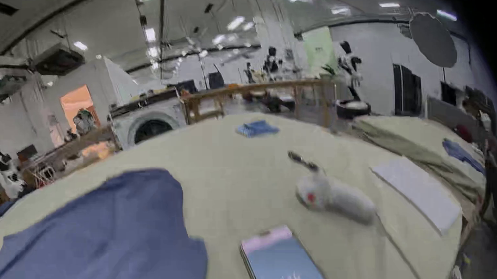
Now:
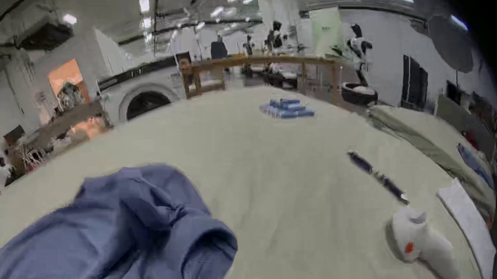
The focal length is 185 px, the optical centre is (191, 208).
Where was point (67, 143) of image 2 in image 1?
[78, 163]
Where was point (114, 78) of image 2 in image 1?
[124, 108]
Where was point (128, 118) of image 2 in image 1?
[135, 142]
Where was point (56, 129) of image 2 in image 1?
[67, 150]
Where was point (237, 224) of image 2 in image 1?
[196, 197]
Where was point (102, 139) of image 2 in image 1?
[111, 159]
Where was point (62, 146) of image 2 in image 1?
[73, 166]
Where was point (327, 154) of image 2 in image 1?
[271, 156]
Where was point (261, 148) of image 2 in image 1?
[225, 157]
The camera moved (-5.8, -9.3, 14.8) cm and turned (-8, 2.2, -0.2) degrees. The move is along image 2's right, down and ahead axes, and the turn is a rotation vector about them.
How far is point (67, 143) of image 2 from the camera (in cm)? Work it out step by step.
In image 1: (78, 163)
Lens distortion: too large to triangulate
Estimated depth ≈ 166.6 cm
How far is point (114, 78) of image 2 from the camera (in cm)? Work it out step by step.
In image 1: (124, 108)
Lens distortion: too large to triangulate
Estimated depth ≈ 102.1 cm
